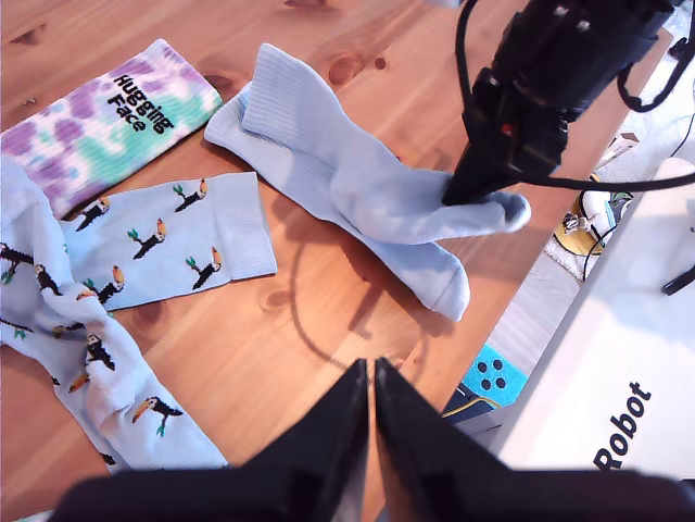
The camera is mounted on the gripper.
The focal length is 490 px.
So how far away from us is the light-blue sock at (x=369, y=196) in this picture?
35.1 cm

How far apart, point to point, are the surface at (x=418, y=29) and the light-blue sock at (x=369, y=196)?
22.3 cm

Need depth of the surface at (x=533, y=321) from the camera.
135.6 cm

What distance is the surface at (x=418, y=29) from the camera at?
47.6 cm

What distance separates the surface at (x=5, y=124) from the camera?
33.0 cm

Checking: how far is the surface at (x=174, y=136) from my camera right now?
35.5 cm

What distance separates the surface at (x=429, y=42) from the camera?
47.4 cm

